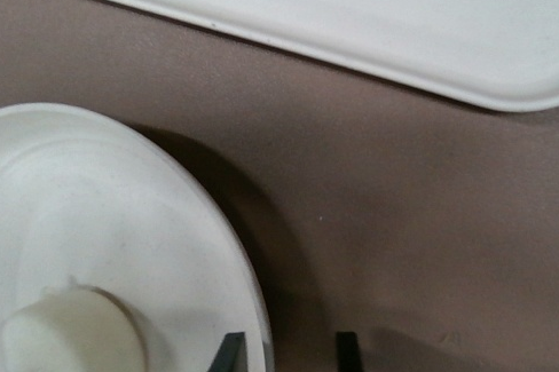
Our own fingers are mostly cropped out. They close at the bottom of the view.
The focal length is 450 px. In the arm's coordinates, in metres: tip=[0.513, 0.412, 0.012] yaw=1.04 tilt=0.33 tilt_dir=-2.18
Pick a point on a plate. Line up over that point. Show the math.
Plate: pixel (65, 199)
Spot straight below the gripper: (304, 339)
Offset right in the image ≈ -0.109 m
Offset up in the image ≈ 0.055 m
Image right, in the arm's axes = (cos(yaw), sin(yaw)) = (cos(1.04), sin(1.04)) = (0.506, 0.862)
Image up, in the arm's axes = (-sin(yaw), cos(yaw)) = (-0.862, 0.506)
Move = offset right * image right + offset up * image up = -0.109 * (0.506, 0.862) + 0.055 * (-0.862, 0.506) = (-0.103, -0.066) m
Target = tip + move = (0.513, 0.412) + (-0.103, -0.066) = (0.410, 0.346) m
Length of the move = sqrt((-0.103)^2 + (-0.066)^2) = 0.122 m
Lined up before the move (within 0.02 m)? 0.122 >= 0.02, so no
